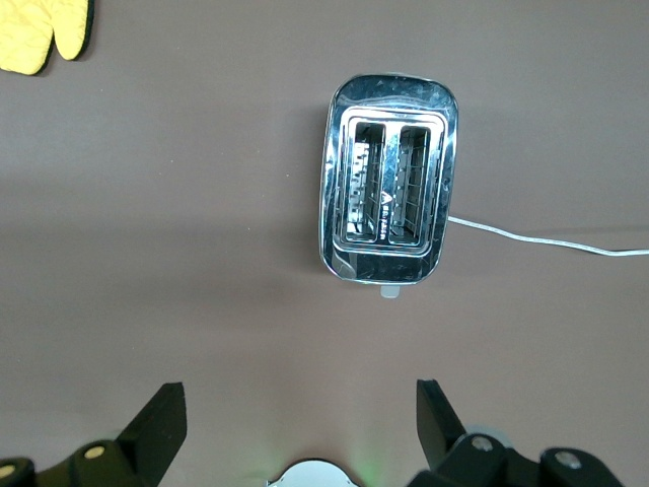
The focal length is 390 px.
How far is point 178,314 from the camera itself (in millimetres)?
685

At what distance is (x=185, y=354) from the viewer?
698 mm

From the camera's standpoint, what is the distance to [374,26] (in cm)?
59.9

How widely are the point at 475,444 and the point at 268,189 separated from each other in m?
0.576

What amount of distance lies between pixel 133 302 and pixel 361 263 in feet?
1.433

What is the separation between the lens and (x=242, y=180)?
0.642m

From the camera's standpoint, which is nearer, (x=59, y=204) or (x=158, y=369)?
(x=59, y=204)

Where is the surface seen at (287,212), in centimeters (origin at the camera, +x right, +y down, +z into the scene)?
(-6.5, -5.4, 65.1)

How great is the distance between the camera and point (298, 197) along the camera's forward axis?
2.119 ft

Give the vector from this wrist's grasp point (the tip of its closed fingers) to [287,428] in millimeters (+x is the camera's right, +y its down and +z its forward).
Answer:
(-62, 280, 559)

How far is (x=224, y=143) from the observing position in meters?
0.632

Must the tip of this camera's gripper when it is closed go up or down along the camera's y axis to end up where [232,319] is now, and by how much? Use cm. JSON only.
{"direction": "down", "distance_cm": 6.9}

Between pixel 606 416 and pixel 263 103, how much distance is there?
82.0 centimetres

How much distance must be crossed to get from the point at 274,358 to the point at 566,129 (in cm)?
61.9

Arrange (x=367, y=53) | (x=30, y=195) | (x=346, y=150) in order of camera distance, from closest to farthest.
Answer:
(x=346, y=150), (x=367, y=53), (x=30, y=195)

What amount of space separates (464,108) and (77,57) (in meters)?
0.616

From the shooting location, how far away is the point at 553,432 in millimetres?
718

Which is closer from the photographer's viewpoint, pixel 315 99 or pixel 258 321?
pixel 315 99

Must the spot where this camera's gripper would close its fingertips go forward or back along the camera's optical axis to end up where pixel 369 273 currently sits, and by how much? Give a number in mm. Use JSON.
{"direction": "forward", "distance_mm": 321}

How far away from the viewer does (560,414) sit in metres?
0.712

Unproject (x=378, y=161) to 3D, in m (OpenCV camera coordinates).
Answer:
(0.063, -0.102, 0.481)

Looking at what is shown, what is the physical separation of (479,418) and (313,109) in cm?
62.0

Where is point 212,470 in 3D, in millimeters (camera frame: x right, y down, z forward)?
(-218, 428, 740)

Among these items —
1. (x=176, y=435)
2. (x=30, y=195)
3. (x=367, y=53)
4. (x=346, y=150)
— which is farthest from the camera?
(x=30, y=195)

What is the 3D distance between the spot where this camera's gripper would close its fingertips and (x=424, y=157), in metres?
0.370

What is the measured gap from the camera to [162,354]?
69.9cm

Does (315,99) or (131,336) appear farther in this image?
(131,336)
